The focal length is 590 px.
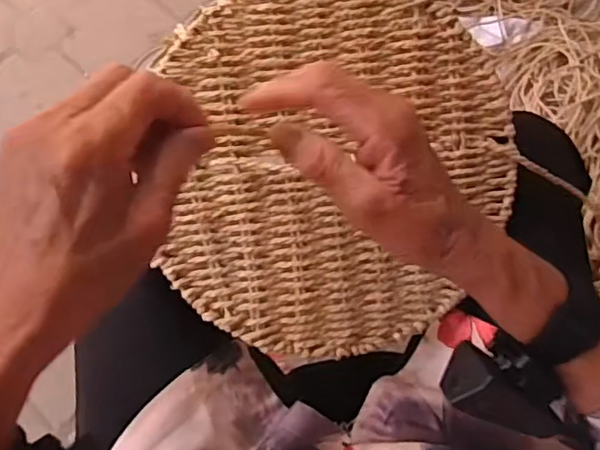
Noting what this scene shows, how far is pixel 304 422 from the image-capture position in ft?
1.434

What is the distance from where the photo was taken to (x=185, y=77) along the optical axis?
1.369 feet

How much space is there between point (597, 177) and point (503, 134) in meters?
0.631

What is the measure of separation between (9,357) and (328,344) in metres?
0.258

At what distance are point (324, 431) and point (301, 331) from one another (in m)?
0.071

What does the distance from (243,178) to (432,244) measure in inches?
7.04

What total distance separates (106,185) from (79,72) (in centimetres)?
99.5

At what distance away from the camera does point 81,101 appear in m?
0.258

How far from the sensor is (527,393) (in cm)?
32.2

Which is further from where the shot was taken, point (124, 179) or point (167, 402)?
point (167, 402)

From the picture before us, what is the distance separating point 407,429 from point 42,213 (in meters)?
0.317

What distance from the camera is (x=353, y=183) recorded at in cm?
28.7

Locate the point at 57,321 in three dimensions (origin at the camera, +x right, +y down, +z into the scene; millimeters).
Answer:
(-98, 37, 254)

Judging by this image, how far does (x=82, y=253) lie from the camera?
245 mm

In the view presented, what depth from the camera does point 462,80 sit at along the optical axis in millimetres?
437

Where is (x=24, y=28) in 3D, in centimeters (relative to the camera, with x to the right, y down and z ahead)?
(-53.9, -39.1, 116.0)

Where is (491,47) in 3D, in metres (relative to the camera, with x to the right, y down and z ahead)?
(0.376, -0.349, 1.104)

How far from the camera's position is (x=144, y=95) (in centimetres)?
25.7

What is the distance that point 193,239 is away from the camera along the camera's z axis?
44.1cm
